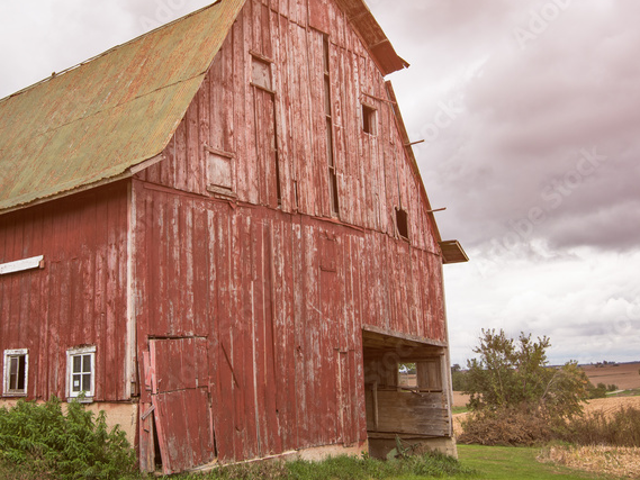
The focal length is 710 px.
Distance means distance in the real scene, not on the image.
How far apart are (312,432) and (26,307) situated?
6.29 m

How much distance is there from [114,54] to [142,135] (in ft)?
19.7

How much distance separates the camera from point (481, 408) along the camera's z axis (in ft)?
107

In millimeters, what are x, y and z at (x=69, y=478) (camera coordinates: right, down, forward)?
(-3747, 3548, 10603)

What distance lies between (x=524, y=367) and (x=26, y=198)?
966 inches

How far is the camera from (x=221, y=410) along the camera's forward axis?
12.8m

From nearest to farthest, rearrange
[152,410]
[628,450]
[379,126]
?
[152,410] < [379,126] < [628,450]

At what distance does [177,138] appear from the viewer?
13168 millimetres

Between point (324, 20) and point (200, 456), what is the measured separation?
11443 mm

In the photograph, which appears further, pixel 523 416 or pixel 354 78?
pixel 523 416

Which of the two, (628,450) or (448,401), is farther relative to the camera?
(628,450)

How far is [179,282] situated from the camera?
499 inches

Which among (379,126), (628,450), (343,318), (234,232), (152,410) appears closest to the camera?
(152,410)

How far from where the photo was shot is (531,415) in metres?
31.2

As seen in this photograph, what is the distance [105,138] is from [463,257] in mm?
12159

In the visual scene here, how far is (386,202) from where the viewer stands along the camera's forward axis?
63.0 feet

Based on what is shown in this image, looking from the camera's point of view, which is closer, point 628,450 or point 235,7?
point 235,7

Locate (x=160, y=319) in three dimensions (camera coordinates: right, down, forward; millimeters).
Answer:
(-2752, 1366, 12178)

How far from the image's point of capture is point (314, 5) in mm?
18056

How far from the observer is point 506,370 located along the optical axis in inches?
1278

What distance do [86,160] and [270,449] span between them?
21.9ft

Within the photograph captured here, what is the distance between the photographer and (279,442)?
14.1 metres

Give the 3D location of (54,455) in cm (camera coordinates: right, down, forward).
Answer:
(-401, 325, 1069)
